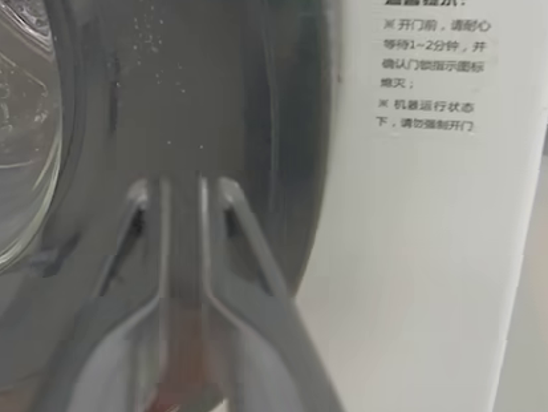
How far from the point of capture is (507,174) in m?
0.24

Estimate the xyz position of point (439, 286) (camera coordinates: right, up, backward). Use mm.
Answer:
(63, -31, -270)

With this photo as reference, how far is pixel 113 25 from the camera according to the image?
0.638 feet

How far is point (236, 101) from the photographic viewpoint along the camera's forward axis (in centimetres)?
19.8

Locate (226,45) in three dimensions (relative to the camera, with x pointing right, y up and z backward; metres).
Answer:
(-0.014, 0.047, -0.190)

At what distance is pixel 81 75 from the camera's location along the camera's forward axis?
207 millimetres

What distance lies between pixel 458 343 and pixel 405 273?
42 mm

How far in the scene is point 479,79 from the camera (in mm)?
221

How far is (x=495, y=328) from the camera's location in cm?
27.8

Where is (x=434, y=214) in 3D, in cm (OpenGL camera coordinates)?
(5.7, -0.3, -25.2)

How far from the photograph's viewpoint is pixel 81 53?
0.20 metres

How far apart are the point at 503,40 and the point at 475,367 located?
144 millimetres

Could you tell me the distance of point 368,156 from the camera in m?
0.24

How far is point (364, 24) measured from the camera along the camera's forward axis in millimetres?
217
